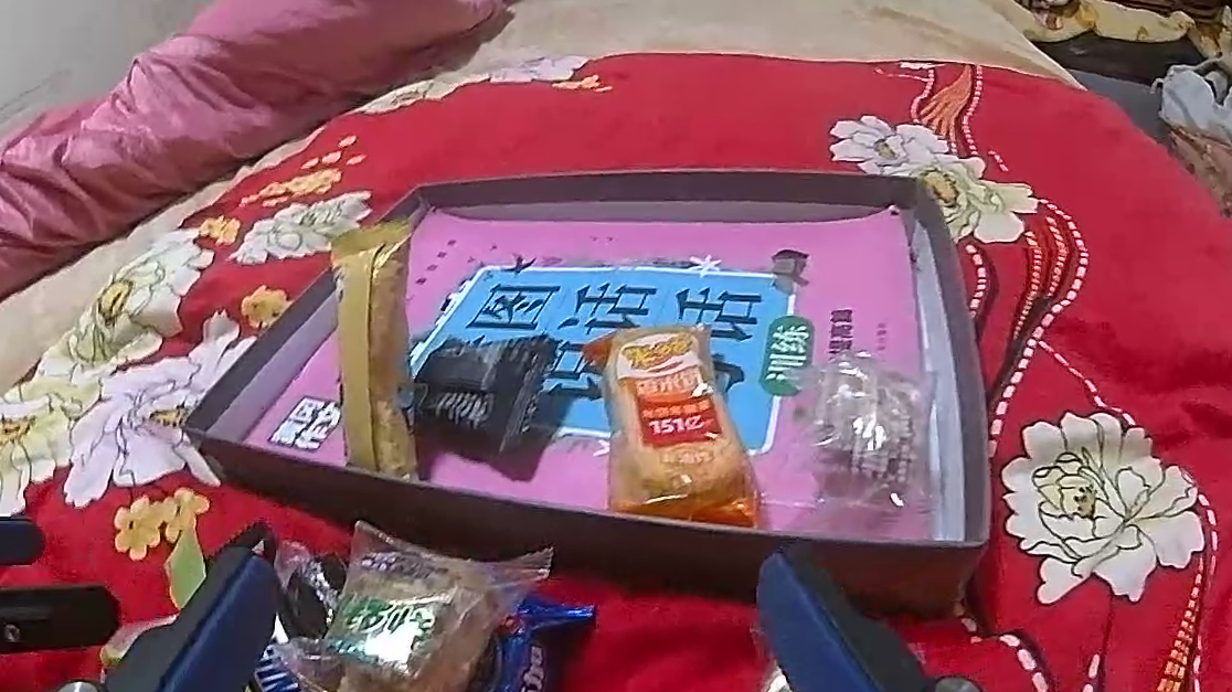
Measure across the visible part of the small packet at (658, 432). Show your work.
Real size: about 4.0 cm
Edges: (611, 440), (732, 421)
Apparent size = sqrt((732 - 611)^2 + (440 - 421)^2) = 122 px
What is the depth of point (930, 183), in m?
0.329
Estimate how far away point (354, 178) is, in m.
0.536
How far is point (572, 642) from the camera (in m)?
0.190
